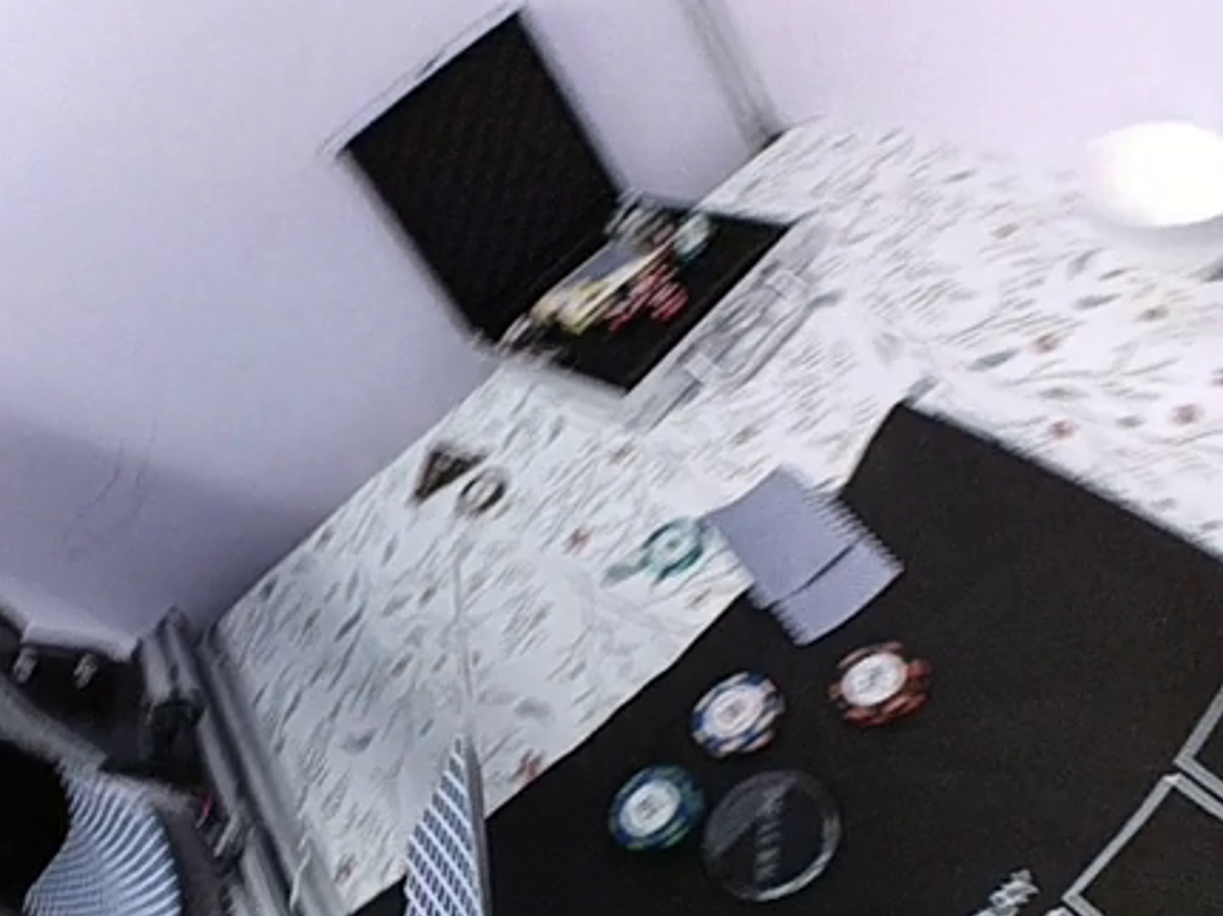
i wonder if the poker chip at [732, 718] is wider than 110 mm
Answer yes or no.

No

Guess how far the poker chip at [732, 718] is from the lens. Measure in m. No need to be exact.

The poker chip at [732, 718] sits about 0.47 m away.

